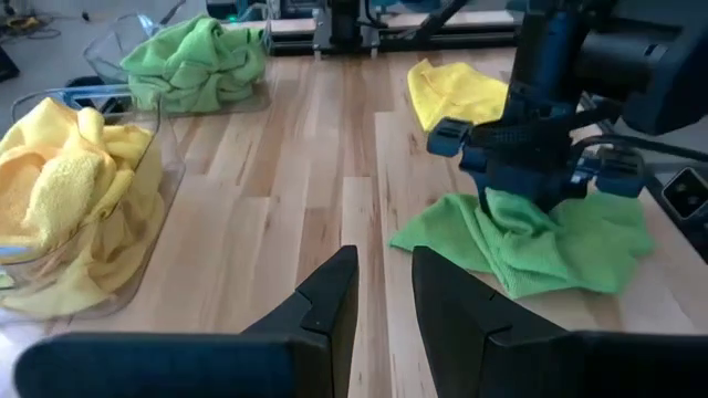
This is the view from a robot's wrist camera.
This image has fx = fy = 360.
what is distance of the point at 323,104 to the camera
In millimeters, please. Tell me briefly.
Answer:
The depth of the point at 323,104 is 576 mm.
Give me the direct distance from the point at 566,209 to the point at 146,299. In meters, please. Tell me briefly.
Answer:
The distance of the point at 566,209 from the point at 146,299 is about 0.442 m.
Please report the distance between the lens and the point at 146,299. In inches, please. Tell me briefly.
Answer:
Relative to the camera, the point at 146,299 sits at a depth of 13.8 in.
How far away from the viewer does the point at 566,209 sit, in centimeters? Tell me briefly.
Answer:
The camera is separated from the point at 566,209 by 38.0 cm.
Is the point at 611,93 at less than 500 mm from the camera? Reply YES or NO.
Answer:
YES.
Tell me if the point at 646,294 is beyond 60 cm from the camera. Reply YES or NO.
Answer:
NO.
